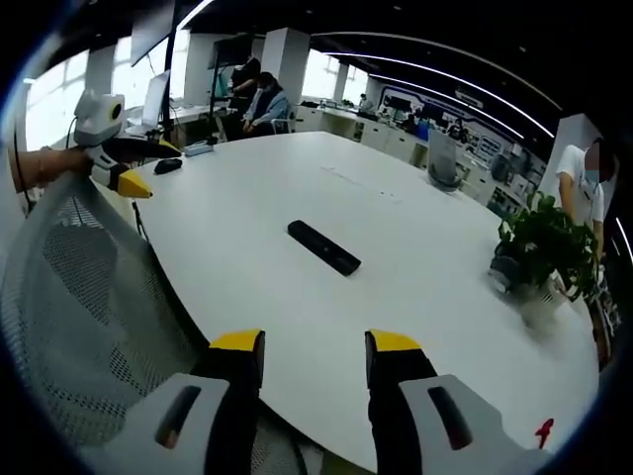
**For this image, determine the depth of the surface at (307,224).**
0.405m

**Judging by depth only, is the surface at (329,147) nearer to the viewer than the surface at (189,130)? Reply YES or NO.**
YES

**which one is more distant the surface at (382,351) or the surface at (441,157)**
the surface at (441,157)

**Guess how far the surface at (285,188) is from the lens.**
0.535m

